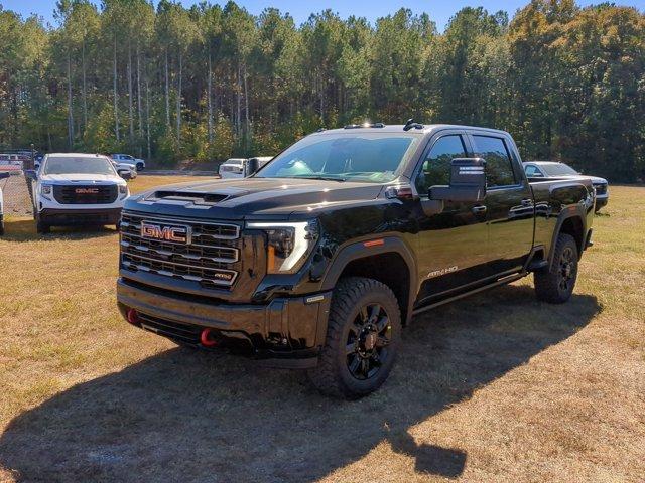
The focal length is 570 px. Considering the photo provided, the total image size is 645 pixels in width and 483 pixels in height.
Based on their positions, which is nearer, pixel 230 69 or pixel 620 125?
pixel 620 125

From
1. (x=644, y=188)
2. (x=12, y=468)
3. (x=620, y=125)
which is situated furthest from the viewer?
(x=620, y=125)

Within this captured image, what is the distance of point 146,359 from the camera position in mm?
4762

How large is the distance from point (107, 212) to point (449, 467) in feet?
32.9

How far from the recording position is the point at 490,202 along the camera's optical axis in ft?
16.6

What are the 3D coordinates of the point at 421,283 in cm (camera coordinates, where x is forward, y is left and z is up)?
(439, -76, -32)

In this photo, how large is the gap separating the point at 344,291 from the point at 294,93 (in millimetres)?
59370

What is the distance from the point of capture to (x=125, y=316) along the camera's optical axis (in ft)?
13.6

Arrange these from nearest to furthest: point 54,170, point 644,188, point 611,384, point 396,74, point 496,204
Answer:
point 611,384 < point 496,204 < point 54,170 < point 644,188 < point 396,74

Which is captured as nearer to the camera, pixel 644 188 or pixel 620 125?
pixel 644 188

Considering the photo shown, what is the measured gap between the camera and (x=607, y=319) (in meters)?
6.06

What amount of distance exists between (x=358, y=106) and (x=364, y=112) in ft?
3.66

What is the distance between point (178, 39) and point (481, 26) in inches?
1205

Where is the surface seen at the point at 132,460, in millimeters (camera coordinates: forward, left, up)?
(3209, 1068, -1233)

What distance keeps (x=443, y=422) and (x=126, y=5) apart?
190 feet

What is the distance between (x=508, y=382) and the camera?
4363 mm

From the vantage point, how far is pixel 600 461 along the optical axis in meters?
3.26

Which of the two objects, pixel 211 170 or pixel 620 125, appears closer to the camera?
pixel 620 125

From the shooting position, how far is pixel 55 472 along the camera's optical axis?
3080 millimetres

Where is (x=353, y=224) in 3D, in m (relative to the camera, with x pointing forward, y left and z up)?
(3.75, -0.20, 0.11)

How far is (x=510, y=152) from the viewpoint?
5766 millimetres

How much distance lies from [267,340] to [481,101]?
1996 inches

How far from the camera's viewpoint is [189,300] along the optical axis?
3.64 metres
